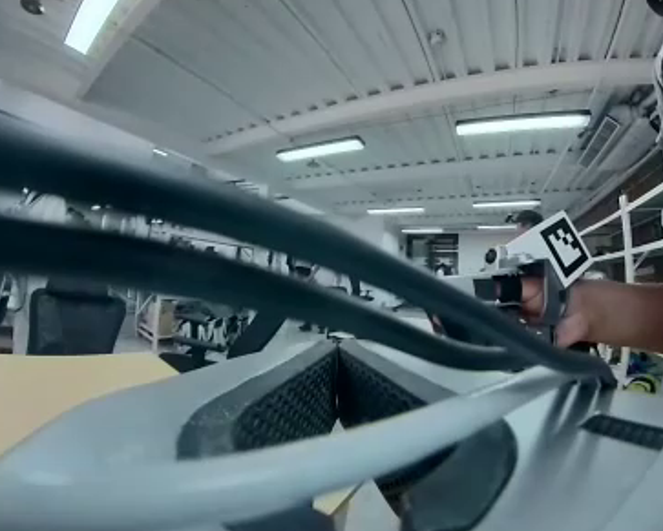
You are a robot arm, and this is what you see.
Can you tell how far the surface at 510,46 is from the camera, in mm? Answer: 1460 mm
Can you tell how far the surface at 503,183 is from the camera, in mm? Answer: 3953 mm
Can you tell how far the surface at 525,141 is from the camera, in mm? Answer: 2872 mm
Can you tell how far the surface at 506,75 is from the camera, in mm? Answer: 1734 mm
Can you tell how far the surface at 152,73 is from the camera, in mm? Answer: 2054 mm
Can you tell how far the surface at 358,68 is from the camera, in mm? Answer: 1987 mm
